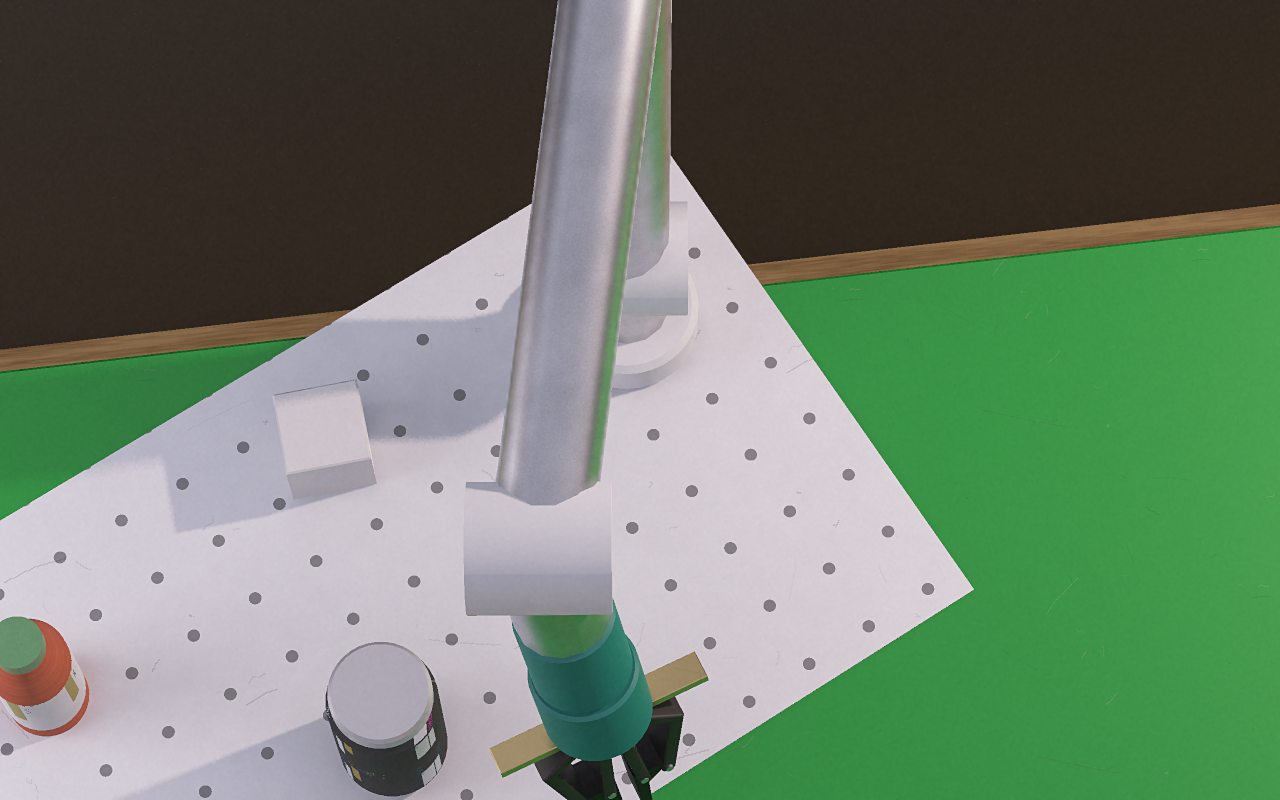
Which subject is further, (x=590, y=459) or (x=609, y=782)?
(x=609, y=782)

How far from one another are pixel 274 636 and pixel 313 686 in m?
0.04

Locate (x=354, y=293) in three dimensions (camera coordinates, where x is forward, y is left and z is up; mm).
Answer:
(2928, 221, 82)

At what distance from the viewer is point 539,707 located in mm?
1961

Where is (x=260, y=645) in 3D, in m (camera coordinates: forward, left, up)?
(2.230, 0.223, -0.145)

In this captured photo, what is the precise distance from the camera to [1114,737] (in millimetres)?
2212

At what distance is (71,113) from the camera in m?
2.54

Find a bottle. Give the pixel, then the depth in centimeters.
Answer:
[40,677], 212.2 centimeters

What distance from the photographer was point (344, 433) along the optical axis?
7.279ft

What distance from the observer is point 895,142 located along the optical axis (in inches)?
109.03

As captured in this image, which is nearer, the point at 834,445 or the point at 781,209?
the point at 834,445

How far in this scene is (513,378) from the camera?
1.84 metres

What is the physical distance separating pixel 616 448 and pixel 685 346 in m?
0.07

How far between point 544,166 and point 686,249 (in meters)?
0.32

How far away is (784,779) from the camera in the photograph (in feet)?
7.23

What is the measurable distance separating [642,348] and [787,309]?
102 millimetres

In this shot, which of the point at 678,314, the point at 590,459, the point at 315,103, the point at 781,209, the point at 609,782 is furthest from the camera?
the point at 781,209

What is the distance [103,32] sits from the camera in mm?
2430
